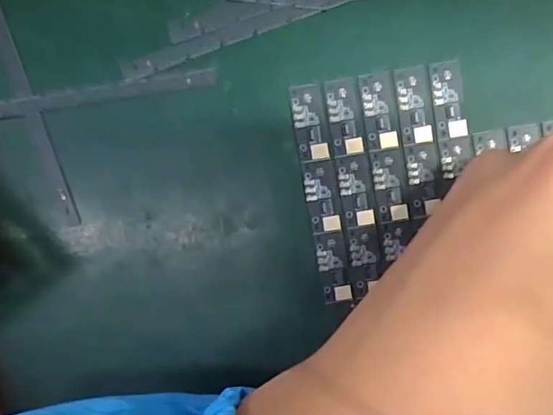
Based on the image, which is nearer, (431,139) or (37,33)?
(431,139)

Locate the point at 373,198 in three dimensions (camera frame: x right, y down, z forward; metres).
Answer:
(0.035, -0.002, 0.187)

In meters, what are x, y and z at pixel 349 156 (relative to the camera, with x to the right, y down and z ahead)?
(0.027, -0.017, 0.189)

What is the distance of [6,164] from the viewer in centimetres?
20.4

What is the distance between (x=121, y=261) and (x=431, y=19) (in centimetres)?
13.7

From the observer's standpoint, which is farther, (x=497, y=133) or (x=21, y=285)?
(x=21, y=285)

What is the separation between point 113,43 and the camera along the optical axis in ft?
0.66

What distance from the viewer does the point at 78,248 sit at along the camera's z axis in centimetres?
19.9

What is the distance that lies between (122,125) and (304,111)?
63 millimetres

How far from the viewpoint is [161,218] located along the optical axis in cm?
19.8

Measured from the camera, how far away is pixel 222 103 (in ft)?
0.64

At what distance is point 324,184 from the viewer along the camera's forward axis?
0.19 m

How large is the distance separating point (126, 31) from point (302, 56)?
60 mm

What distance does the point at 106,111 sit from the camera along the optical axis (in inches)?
7.89

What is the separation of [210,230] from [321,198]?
0.135 ft

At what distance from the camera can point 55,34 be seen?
0.673 feet

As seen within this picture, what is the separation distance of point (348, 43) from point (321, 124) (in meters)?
0.03

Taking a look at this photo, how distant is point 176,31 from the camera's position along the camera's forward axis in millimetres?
199

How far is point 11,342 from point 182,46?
122mm

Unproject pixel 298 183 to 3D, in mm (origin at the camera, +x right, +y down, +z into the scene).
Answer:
(9, -7, 191)
